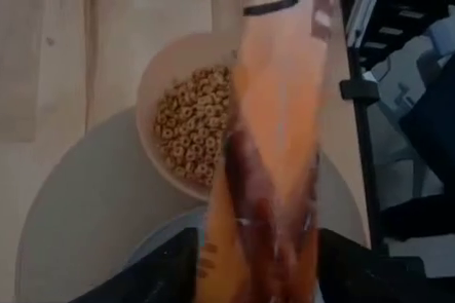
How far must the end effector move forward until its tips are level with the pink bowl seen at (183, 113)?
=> It's 25.8 centimeters.
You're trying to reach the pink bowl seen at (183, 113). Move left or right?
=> Left for the pink bowl seen at (183, 113).
